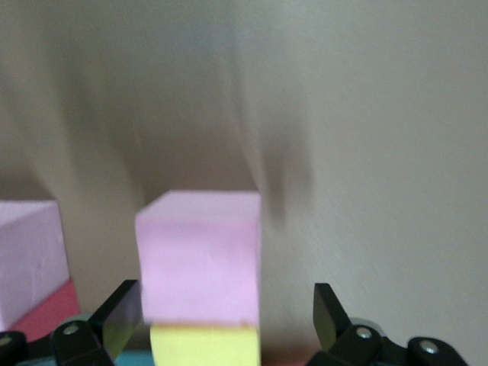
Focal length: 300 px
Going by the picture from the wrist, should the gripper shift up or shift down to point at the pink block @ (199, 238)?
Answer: up
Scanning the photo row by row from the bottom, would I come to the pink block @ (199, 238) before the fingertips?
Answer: no
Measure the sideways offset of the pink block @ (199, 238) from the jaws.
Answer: left by 13 millimetres
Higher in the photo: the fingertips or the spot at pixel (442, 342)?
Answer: the fingertips
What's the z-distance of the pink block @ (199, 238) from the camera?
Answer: 148 millimetres
